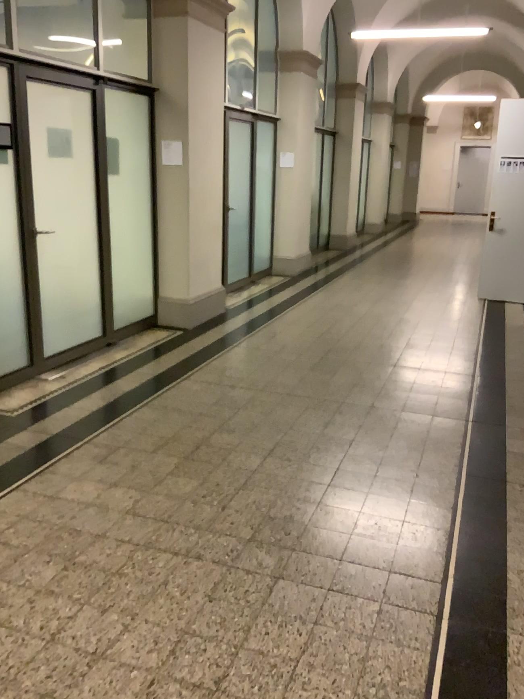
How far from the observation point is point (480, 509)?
10.1ft

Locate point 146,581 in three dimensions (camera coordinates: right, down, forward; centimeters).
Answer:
(-44, 88, 249)

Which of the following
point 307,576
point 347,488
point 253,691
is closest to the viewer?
point 253,691

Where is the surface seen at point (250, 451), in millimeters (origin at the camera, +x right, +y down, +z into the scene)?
(-66, 571, 3641)

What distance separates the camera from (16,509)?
2966 millimetres

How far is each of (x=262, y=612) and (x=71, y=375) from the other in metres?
2.78

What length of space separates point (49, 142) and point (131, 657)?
3.68 metres

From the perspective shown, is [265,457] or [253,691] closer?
[253,691]

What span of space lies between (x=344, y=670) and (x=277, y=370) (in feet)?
9.91

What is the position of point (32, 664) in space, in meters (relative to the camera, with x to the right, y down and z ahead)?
(-0.73, 0.99, 2.08)

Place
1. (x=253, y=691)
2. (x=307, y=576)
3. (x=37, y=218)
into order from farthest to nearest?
(x=37, y=218) > (x=307, y=576) > (x=253, y=691)

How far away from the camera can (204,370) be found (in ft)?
16.2

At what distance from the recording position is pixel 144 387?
14.9ft

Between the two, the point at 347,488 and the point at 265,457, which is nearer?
the point at 347,488

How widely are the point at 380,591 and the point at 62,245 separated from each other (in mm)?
3538

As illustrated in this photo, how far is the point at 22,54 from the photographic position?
4.28 metres

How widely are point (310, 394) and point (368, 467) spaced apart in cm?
110

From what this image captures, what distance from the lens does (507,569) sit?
264 cm

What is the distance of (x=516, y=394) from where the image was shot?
15.1 feet

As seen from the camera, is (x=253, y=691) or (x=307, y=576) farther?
(x=307, y=576)

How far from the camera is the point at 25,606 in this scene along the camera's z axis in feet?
7.69

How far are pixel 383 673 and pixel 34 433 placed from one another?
2454 millimetres

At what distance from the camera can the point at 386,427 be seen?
400 cm
